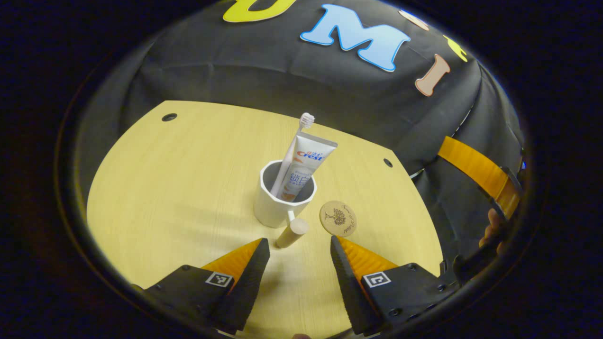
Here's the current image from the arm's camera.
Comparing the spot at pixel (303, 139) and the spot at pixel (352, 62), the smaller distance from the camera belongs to the spot at pixel (303, 139).
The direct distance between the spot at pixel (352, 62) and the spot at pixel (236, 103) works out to 0.500 metres.
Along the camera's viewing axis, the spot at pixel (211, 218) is 0.220 metres out.
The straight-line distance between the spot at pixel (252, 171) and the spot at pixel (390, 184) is 0.504 metres.
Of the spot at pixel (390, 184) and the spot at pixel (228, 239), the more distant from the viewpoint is the spot at pixel (390, 184).
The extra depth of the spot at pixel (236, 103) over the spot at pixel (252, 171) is 0.193 metres.
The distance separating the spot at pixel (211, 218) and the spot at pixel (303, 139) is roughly 0.216 metres.
